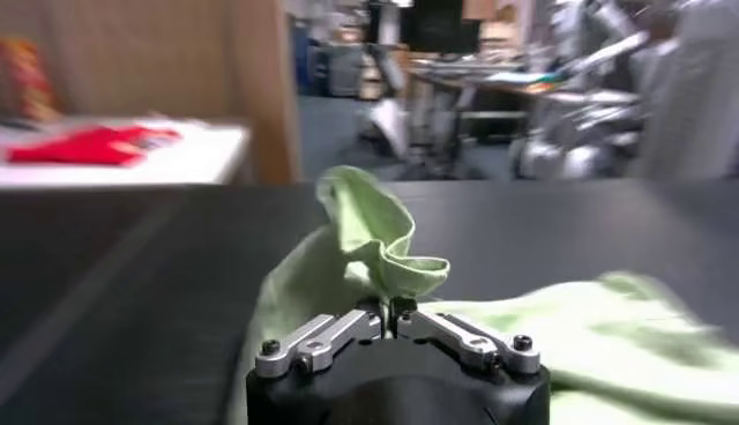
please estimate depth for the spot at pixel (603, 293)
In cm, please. approx. 37 cm
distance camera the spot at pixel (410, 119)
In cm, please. approx. 350 cm
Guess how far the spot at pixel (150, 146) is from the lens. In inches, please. approx. 31 in
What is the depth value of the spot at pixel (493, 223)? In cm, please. approx. 54 cm
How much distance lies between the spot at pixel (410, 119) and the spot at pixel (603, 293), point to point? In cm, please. approx. 328 cm
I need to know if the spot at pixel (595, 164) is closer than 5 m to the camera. yes
